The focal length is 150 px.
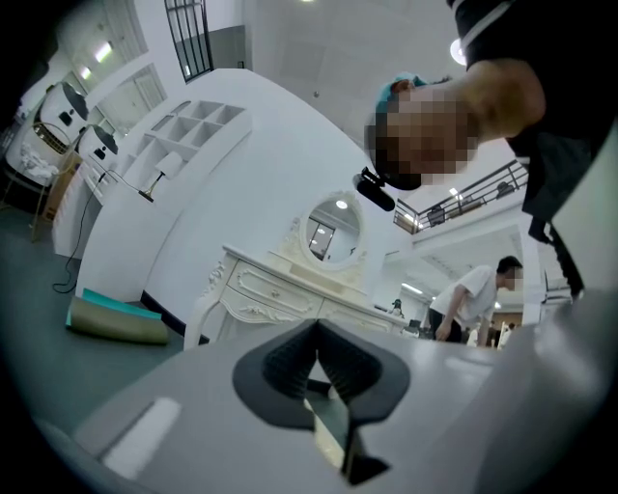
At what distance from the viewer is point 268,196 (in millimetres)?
1083

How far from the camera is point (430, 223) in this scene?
10.346ft

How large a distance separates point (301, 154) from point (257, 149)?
42.0 centimetres

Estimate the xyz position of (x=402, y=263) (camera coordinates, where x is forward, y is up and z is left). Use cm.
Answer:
(424.8, -51.2, -290.8)

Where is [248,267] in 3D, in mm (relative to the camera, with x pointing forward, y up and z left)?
(554, -79, 253)

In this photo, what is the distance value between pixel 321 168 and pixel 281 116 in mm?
891

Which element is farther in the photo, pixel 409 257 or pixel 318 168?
pixel 409 257

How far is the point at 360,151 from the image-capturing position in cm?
142.2

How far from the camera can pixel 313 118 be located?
1.404 metres

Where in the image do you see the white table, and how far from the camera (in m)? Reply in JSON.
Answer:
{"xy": [280, 289], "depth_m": 0.568}

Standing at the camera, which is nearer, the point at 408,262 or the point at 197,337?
the point at 197,337

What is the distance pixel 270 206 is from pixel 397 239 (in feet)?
10.415

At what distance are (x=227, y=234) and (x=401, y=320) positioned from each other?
1.203 meters

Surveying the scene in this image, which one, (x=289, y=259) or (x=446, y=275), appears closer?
(x=289, y=259)

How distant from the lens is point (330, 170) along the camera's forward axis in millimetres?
1257

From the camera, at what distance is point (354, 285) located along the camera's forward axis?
104.3cm

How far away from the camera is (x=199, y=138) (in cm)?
88.0

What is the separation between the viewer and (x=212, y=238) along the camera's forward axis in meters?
0.937
